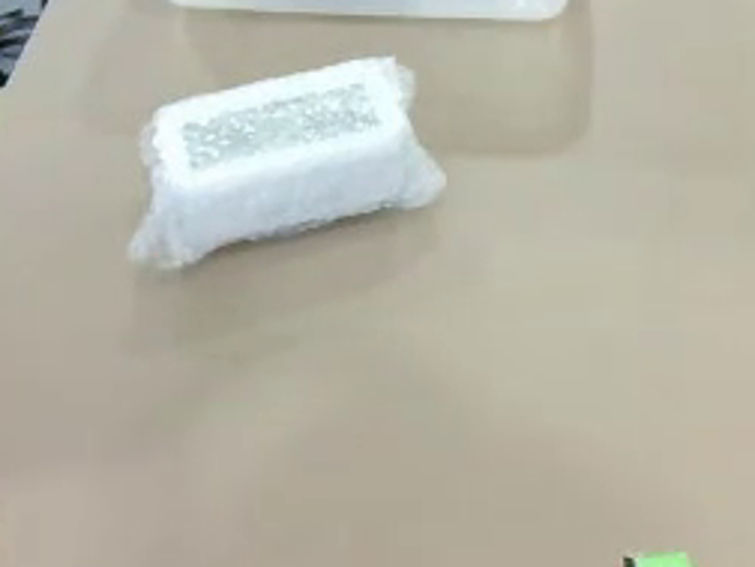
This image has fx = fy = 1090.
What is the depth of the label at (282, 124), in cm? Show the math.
Physical size: about 10.8 cm
Opposite edges: (184, 147), (371, 104)
Apparent size = sqrt((371 - 184)^2 + (147 - 104)^2) = 192 px
Distance from the camera = focal length * physical size / apparent size = 1090 * 10.8 / 192 = 61.3 cm
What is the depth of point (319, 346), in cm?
57.4
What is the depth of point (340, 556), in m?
0.498
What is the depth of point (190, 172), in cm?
58.6
